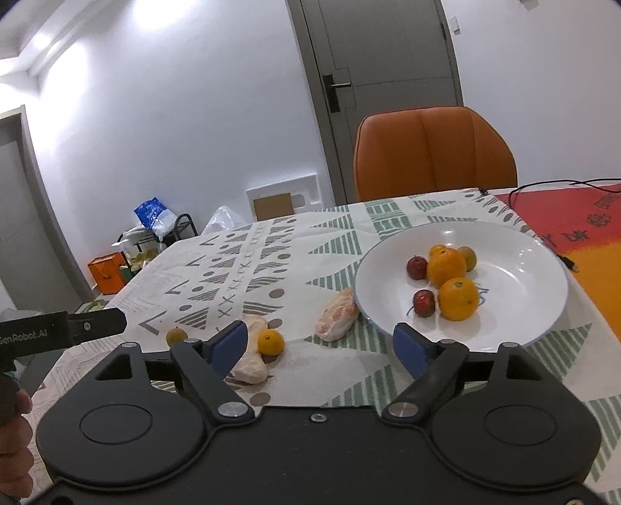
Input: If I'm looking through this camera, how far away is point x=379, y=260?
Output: 0.303 metres
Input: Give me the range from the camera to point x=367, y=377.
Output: 0.212 metres
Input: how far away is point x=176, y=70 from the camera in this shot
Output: 1.400 metres
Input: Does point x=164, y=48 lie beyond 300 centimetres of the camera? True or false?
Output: False
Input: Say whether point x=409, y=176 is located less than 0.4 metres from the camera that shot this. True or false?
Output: False
